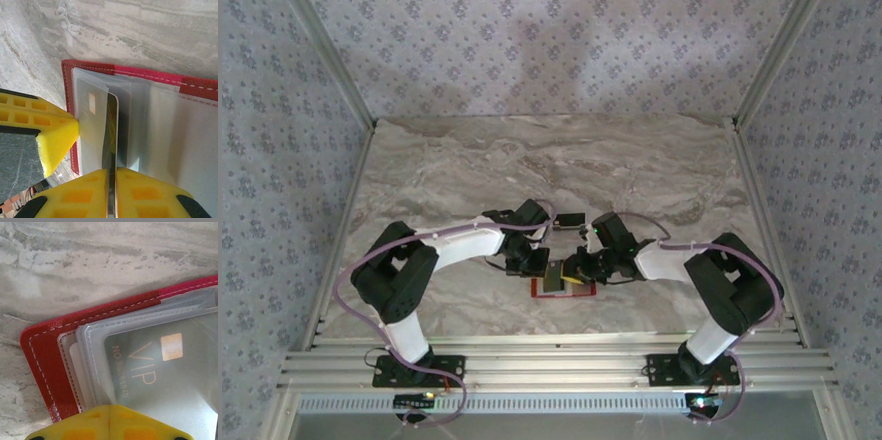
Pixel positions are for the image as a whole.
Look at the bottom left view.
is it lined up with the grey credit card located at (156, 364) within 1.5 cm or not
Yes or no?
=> no
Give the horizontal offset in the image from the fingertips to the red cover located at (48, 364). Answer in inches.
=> I'd say 0.9 in to the left.
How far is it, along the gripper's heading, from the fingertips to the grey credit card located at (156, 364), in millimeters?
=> 6 mm more.
